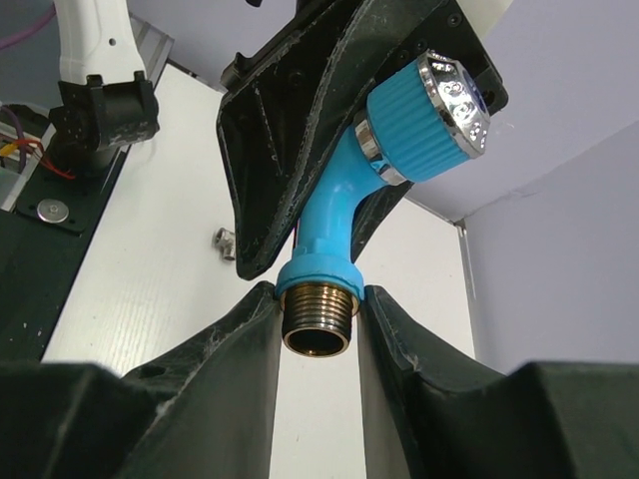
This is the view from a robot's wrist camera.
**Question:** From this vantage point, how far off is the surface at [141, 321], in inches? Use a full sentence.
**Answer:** The surface at [141, 321] lies at roughly 19.2 inches from the camera.

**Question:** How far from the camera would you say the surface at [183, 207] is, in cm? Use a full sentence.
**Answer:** In this image, the depth of the surface at [183, 207] is roughly 58.6 centimetres.

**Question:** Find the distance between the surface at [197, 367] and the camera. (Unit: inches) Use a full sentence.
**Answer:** The z-distance from the camera to the surface at [197, 367] is 2.9 inches.

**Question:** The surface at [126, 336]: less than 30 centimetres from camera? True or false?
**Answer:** false

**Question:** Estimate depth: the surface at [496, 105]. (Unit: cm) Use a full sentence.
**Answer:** From where the picture was taken, the surface at [496, 105] is about 17.9 centimetres away.

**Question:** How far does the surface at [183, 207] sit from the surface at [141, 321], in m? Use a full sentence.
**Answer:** Between the surface at [141, 321] and the surface at [183, 207], the distance is 0.169 metres.

